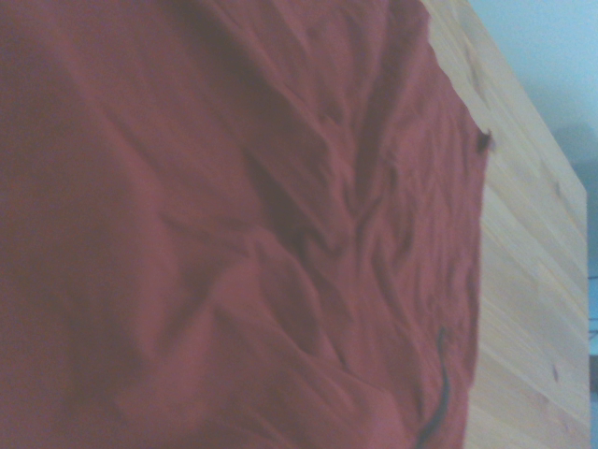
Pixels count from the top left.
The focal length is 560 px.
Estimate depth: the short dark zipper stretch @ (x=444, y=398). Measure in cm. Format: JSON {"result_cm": 42.7}
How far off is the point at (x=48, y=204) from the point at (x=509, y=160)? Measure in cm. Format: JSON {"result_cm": 49.7}
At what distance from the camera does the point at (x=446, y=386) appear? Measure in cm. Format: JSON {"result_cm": 43.1}
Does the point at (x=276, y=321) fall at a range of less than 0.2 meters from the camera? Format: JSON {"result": false}
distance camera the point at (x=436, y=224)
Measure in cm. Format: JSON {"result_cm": 45.4}
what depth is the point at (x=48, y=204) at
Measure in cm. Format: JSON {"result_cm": 22.0}
